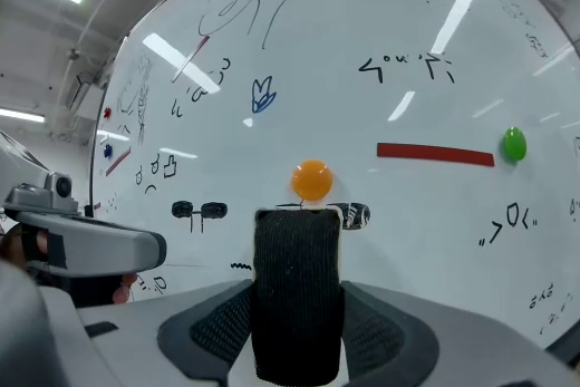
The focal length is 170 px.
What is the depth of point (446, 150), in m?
0.101
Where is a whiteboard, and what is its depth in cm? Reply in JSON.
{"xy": [290, 50], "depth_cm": 13.1}
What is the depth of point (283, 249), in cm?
9.4
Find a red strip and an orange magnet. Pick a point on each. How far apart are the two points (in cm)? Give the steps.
Red strip: pixel (385, 150), depth ≈ 11.3 cm
Orange magnet: pixel (312, 180), depth ≈ 11.8 cm
Offset in the image plane ≈ 5.9 cm
Depth offset = 11.8 - 11.3 = 0.5 cm
Straight-line distance = √(offset in the image plane² + depth offset²) = √(5.9² + 0.5²) = 5.9 cm
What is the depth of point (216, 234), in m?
0.150
